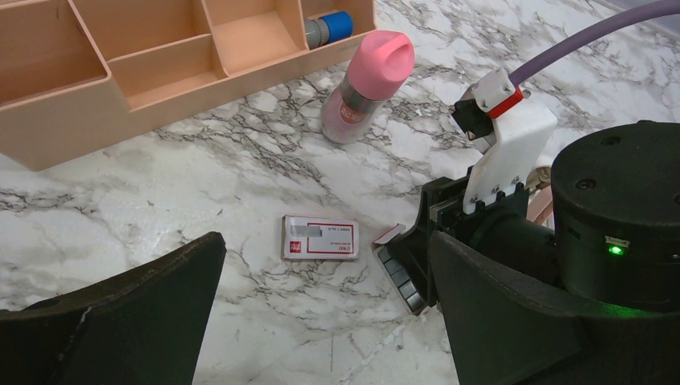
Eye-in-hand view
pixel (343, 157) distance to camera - 353mm
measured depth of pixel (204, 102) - 304mm
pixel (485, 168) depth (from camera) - 198mm
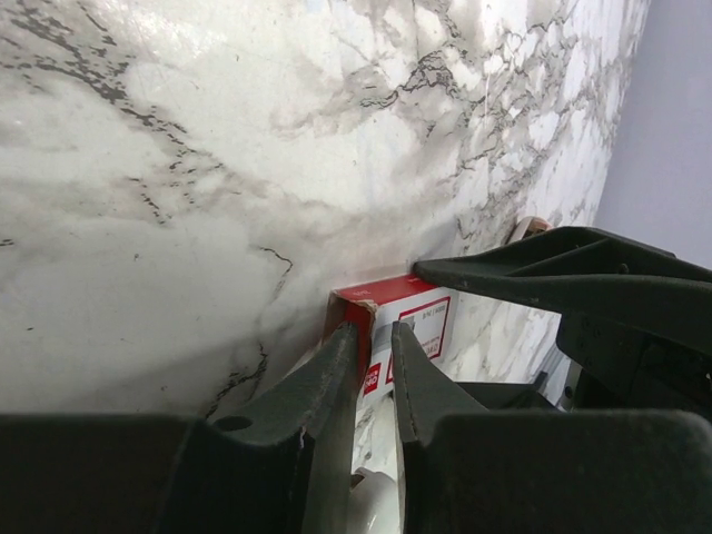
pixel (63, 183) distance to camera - 81mm
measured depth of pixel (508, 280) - 173mm
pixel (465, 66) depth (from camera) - 192mm
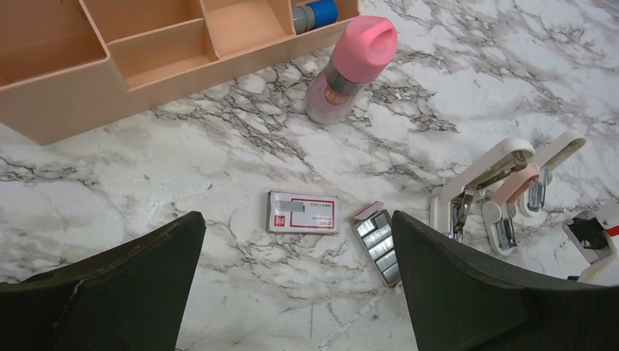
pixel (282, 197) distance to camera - 297mm
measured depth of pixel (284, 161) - 322mm
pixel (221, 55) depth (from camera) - 306mm
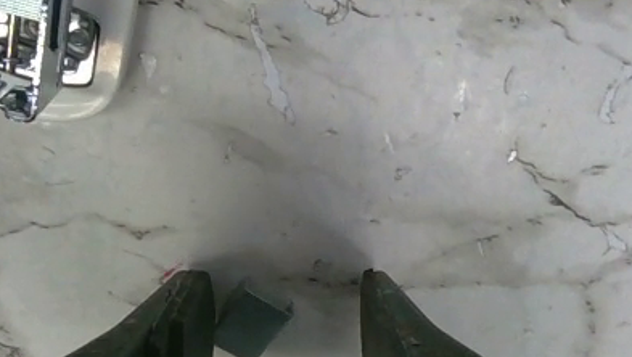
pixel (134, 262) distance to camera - 149mm
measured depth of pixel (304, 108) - 135mm
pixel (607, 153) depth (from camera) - 141mm
